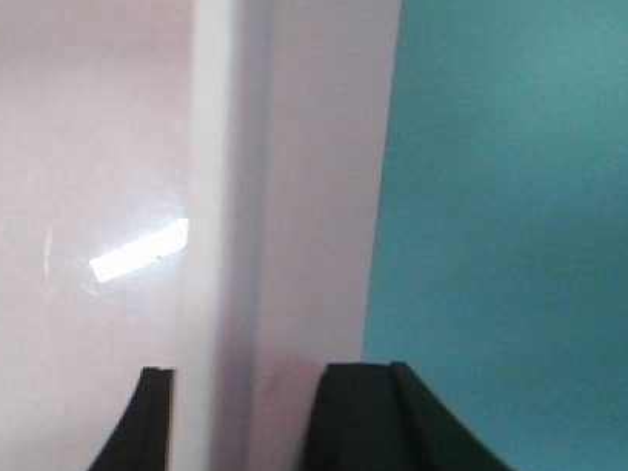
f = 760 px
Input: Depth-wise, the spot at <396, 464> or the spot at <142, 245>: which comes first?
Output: spot at <396, 464>
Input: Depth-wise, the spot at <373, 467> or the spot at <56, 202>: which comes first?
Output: spot at <373, 467>
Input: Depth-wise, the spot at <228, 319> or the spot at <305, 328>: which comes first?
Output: spot at <228, 319>
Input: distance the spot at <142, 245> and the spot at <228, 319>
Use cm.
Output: 10.9
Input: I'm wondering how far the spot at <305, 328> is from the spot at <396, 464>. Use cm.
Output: 3.1
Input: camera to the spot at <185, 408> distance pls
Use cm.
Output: 7.8
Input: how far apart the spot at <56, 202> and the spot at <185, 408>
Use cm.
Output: 12.1
